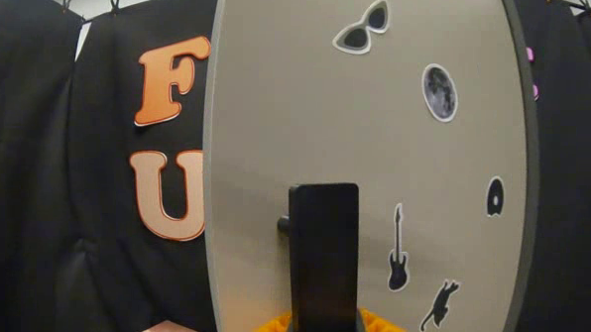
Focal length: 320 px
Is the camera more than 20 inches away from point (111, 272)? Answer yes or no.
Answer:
yes
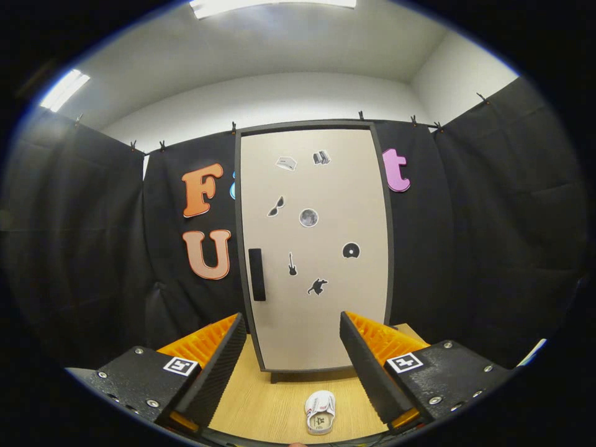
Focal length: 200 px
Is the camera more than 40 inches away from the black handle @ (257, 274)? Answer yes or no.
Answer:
no
